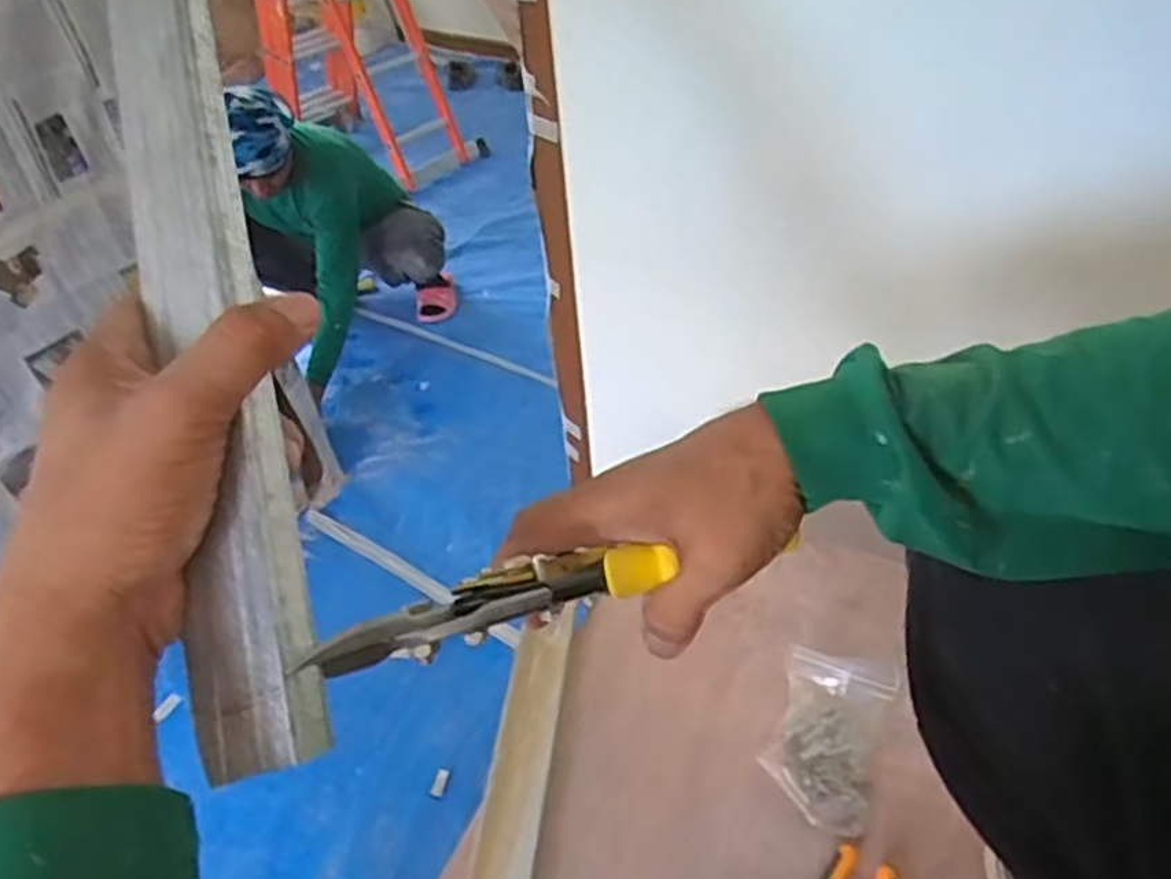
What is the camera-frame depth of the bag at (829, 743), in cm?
72.5
